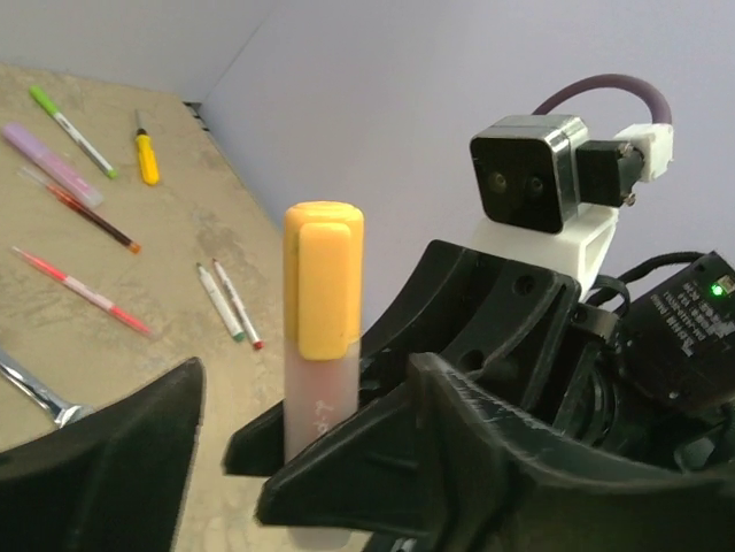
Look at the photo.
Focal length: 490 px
1. is pixel <87, 369> closer than 200 millimetres to the camera
Answer yes or no.
No
2. is pixel <706, 81> closer than 300 millimetres to the camera
Answer yes or no.
No
3. is pixel <711, 155> closer than 1000 millimetres to the camera
Answer yes or no.
Yes
4. is pixel <657, 184> closer than 1000 millimetres to the camera
Answer yes or no.
Yes
